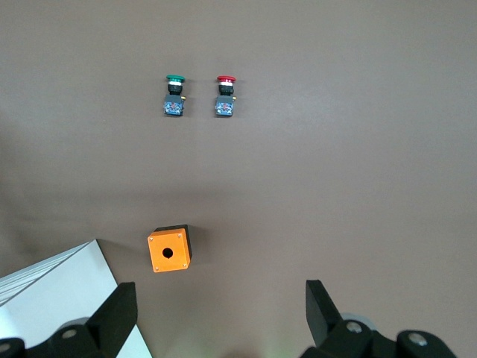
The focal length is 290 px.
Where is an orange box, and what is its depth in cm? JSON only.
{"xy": [169, 244], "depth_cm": 58.9}
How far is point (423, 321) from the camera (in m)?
0.682
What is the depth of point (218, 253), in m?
0.658
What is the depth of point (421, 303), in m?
0.676
